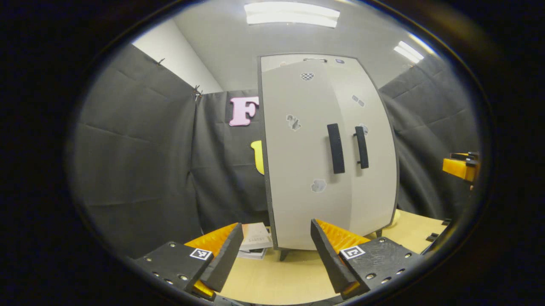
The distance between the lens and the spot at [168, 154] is 29.2 in.
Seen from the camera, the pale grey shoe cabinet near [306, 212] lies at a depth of 15.5 in.
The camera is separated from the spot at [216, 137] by 42.6 in.
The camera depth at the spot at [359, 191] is 15.1 in.
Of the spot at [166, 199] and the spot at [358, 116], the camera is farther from the spot at [166, 199].
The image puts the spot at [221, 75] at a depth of 97.5 in.
